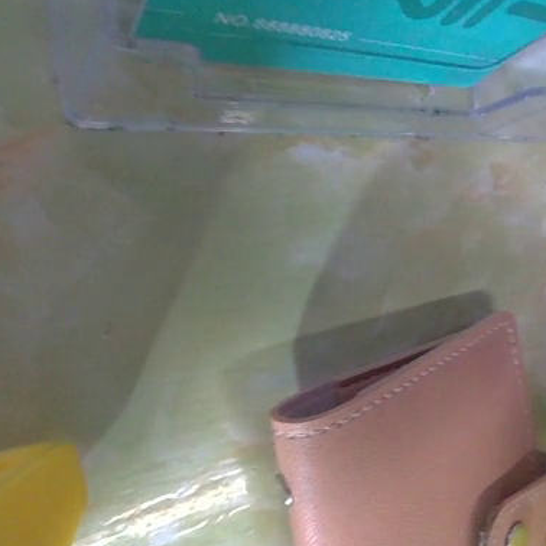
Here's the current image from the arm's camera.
Prompt: Of the two sideways gaps around the card holder at (x=429, y=501), is the gap to the left border the smaller one?
Response: No.

Prompt: If the robot kept only the right half of the image, would the part of the card holder at (x=429, y=501) still be visible?
Response: Yes.

